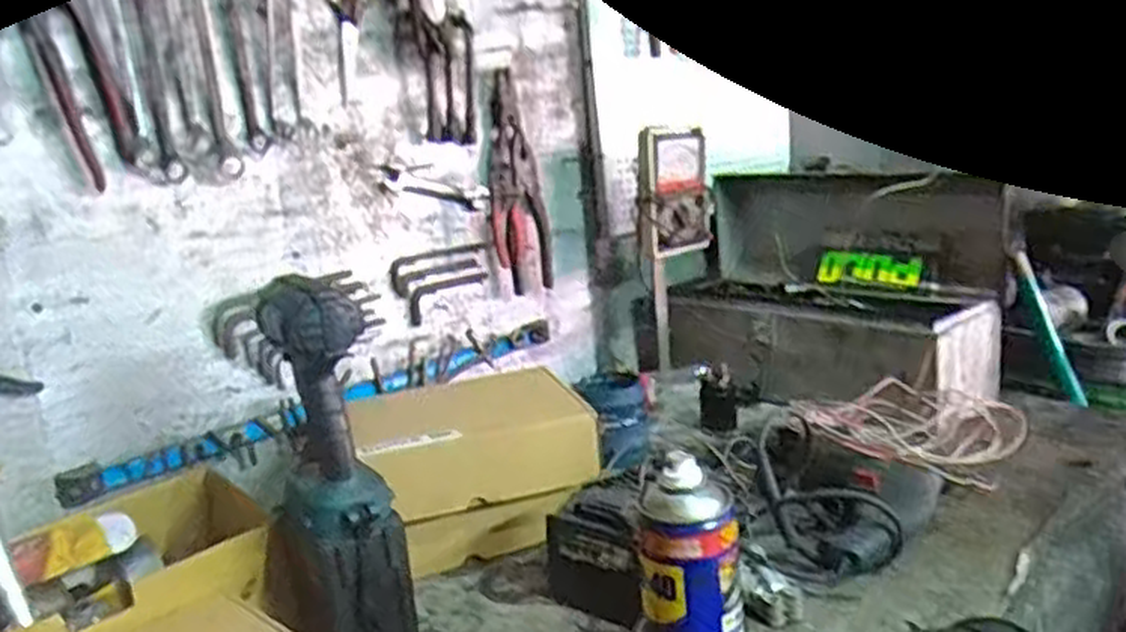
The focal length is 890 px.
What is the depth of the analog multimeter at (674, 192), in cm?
127.7
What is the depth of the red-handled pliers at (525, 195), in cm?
118.6
